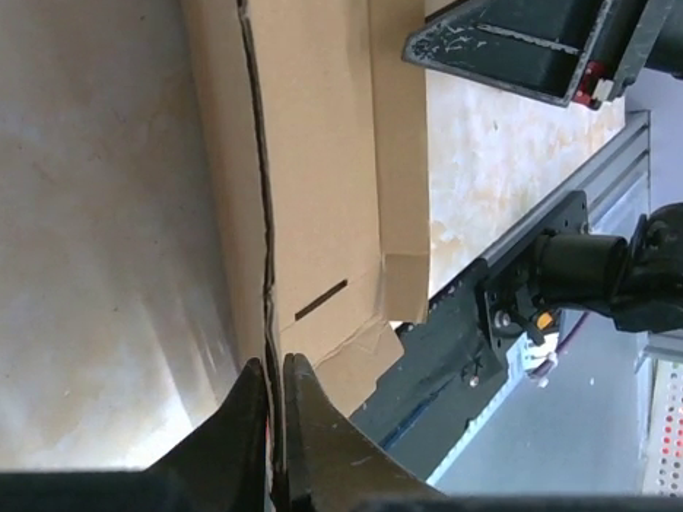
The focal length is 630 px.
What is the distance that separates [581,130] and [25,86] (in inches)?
20.63

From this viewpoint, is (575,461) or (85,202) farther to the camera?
(575,461)

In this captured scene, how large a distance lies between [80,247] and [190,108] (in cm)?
7.7

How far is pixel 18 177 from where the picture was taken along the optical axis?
0.212 metres

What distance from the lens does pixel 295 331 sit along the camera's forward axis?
314mm

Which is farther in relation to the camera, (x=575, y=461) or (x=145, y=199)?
(x=575, y=461)

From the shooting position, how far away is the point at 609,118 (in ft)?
2.188

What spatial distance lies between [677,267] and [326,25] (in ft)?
0.965

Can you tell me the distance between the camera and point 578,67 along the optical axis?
30.1 centimetres

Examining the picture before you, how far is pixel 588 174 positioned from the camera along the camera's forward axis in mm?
635

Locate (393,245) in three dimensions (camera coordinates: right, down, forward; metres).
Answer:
(0.028, -0.005, 0.363)

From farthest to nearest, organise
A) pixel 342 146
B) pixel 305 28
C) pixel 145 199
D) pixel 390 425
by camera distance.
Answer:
pixel 390 425 > pixel 342 146 > pixel 305 28 > pixel 145 199

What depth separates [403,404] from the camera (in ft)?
1.367

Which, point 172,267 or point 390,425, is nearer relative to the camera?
point 172,267

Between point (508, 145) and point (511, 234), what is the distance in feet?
0.231

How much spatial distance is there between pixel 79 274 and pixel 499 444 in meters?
0.408

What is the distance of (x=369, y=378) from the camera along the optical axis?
36.6 centimetres

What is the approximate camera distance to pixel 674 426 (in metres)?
0.927

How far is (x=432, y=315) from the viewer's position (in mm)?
436

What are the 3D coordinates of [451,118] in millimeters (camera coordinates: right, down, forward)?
(72, -91, 433)

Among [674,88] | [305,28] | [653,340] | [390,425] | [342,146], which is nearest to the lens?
[305,28]

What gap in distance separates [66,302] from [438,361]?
0.282 meters

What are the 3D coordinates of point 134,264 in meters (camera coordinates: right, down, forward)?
(-0.085, 0.004, 0.252)
